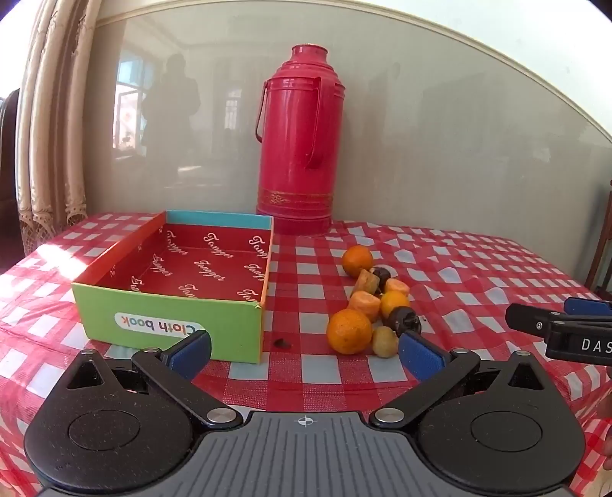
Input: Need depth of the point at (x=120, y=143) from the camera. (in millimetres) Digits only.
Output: 549
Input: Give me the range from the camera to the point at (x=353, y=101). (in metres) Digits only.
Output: 0.566
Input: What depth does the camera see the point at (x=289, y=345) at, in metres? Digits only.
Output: 0.244
